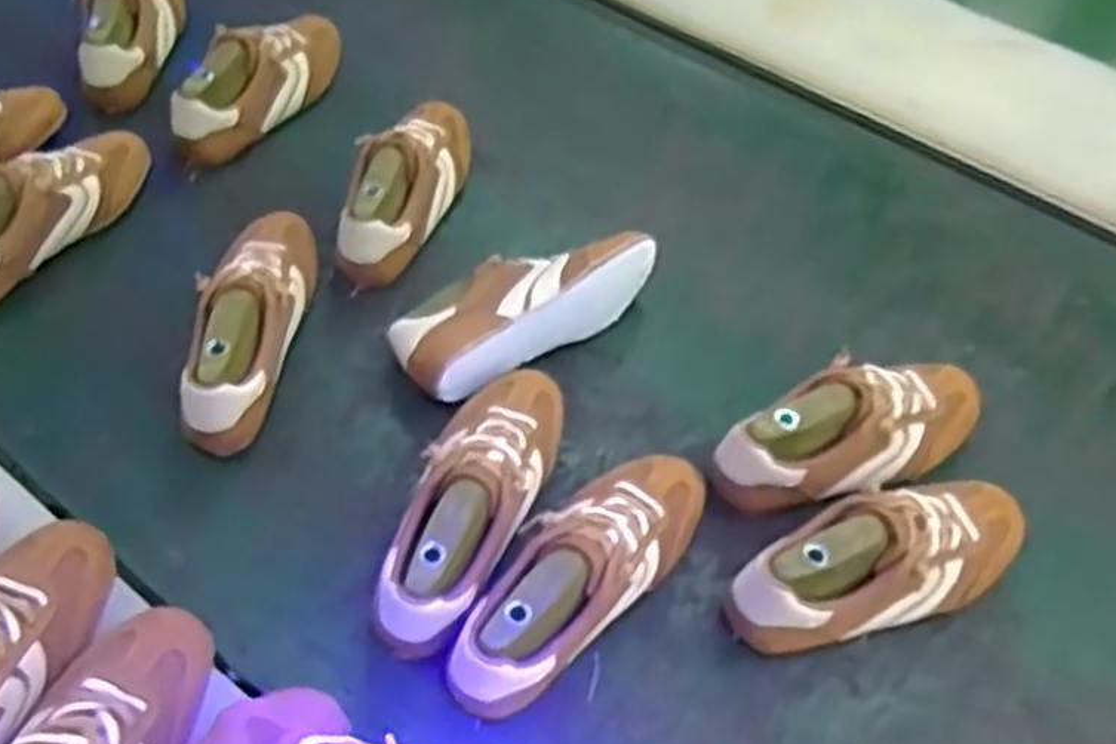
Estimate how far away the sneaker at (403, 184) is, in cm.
89.6
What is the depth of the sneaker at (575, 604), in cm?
65.7
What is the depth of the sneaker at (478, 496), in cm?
68.6
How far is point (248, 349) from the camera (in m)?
0.743
